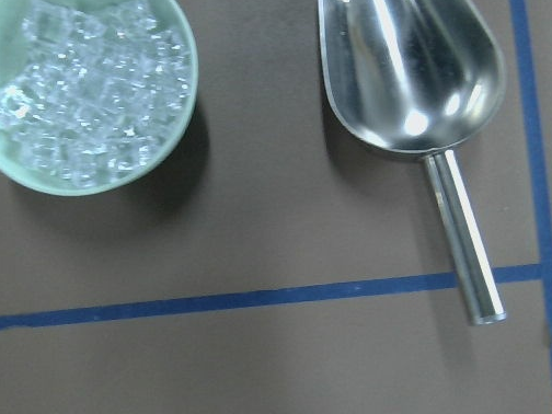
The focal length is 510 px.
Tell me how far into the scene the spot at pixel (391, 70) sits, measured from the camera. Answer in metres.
Approximately 0.304 m.
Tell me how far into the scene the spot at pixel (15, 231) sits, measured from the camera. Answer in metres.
Approximately 0.334 m.
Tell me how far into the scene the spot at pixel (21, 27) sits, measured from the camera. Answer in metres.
Approximately 0.299 m.
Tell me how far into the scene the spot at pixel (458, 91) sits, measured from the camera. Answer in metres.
Approximately 0.296 m.
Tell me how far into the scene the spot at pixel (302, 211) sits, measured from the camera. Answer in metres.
Approximately 0.327 m.
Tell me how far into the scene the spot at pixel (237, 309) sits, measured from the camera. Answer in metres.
Approximately 0.324 m.
